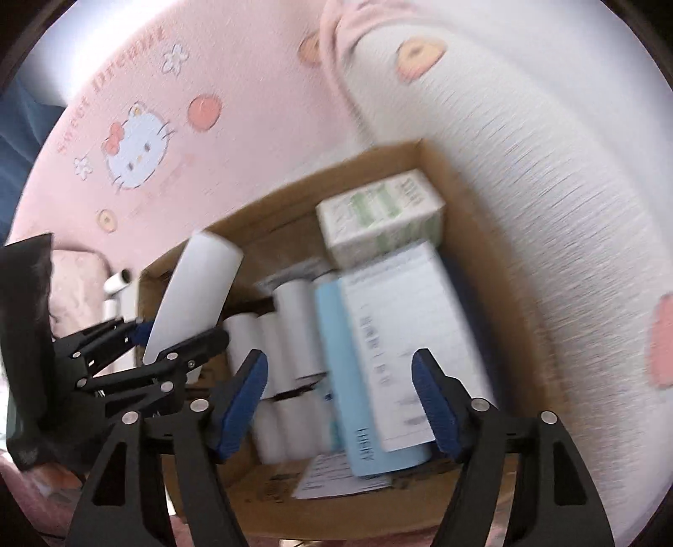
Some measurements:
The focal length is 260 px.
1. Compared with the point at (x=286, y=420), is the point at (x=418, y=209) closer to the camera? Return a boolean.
true
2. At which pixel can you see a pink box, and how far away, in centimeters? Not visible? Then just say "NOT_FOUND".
NOT_FOUND
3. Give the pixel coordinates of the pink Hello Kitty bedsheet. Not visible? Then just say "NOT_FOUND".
(x=139, y=152)
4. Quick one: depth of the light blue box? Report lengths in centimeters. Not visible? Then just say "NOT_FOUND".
It's 19.3 centimeters away.
